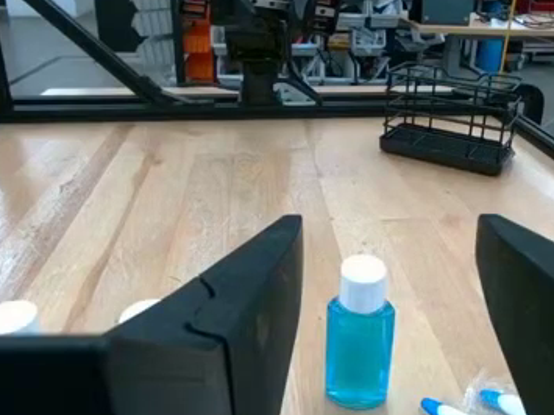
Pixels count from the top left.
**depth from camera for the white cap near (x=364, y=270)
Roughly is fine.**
roughly 26 cm

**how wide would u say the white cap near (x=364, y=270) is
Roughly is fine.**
roughly 2 cm

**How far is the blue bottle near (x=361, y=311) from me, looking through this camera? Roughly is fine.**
roughly 26 cm

